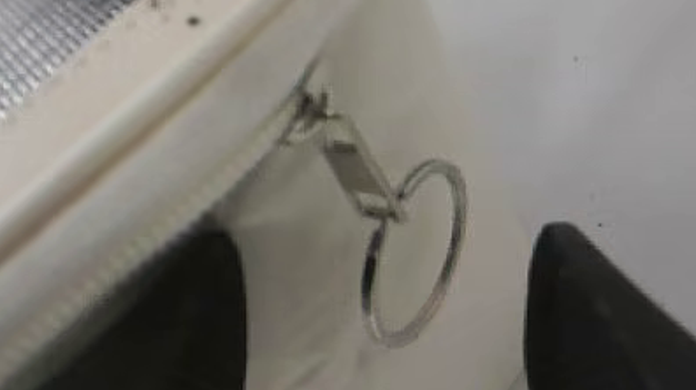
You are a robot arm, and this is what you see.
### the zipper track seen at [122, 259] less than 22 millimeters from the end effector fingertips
No

